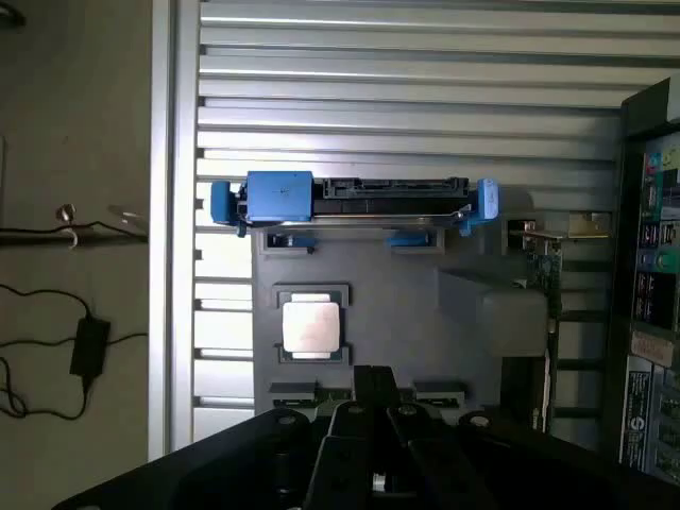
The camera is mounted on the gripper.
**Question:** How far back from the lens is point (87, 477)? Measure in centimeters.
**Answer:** ~122.1 centimeters.

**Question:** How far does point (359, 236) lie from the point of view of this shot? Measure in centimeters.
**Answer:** ~31.9 centimeters.

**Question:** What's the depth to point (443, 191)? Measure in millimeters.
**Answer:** ~172 millimeters.

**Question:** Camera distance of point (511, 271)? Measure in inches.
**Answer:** ~12.5 inches.

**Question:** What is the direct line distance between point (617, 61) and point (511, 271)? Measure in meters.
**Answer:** ~0.182 meters.

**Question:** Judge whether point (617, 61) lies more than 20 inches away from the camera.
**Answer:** No.

